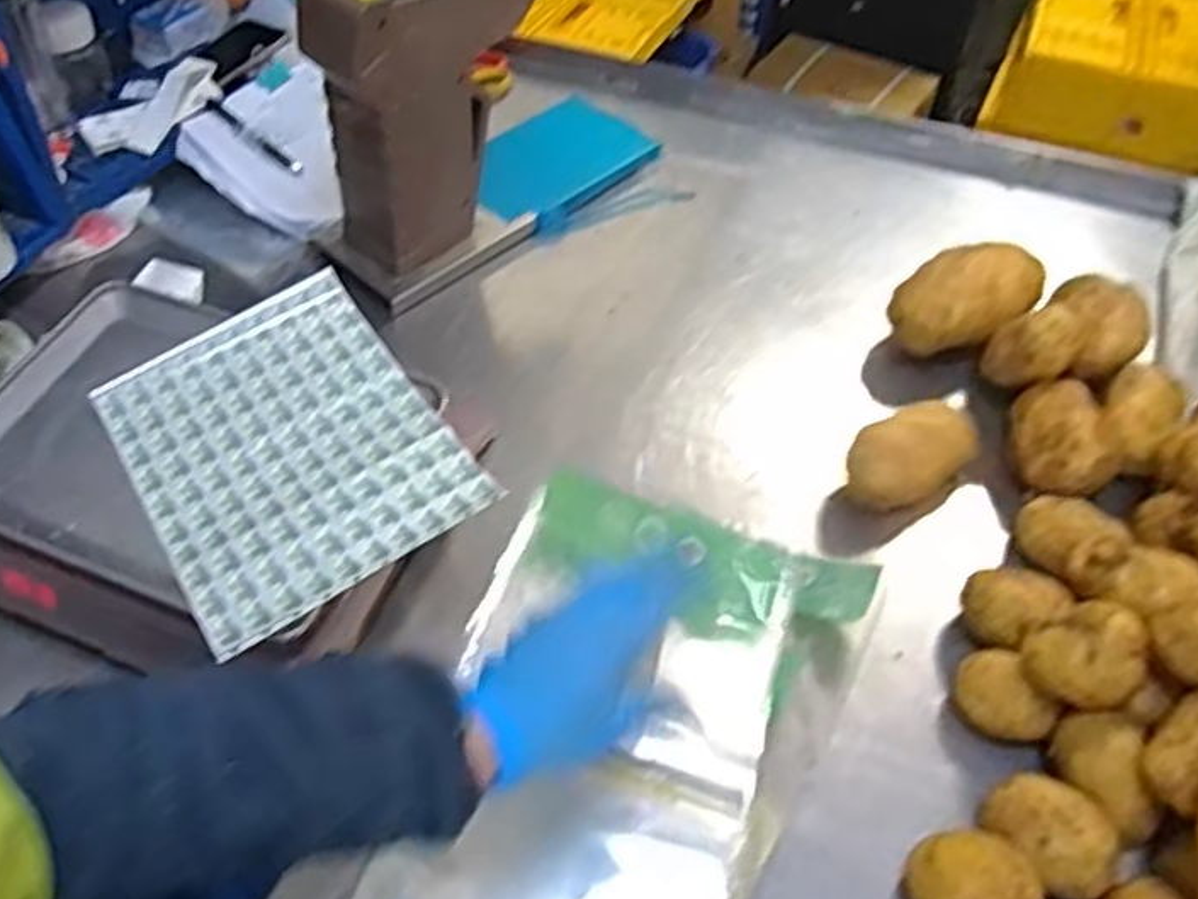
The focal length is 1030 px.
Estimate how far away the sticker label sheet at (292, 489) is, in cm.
74.3
